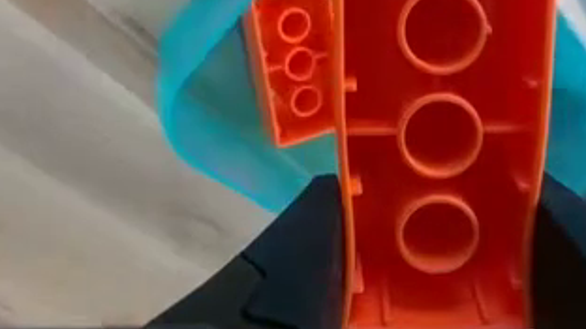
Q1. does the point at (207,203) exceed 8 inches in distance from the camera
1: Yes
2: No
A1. 1

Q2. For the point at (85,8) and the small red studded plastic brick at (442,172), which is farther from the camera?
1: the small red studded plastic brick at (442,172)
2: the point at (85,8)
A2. 2

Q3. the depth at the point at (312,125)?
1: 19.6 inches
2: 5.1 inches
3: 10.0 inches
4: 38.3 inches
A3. 3

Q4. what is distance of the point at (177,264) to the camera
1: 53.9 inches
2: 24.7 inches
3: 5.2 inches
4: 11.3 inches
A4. 4

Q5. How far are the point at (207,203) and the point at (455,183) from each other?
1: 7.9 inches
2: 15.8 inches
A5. 1

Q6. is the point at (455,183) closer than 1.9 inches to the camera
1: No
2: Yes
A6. 1

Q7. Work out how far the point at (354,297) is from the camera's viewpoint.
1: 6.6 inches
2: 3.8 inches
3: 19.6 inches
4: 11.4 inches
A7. 2

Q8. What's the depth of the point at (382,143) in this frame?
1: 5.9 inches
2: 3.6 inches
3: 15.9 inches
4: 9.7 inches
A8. 2

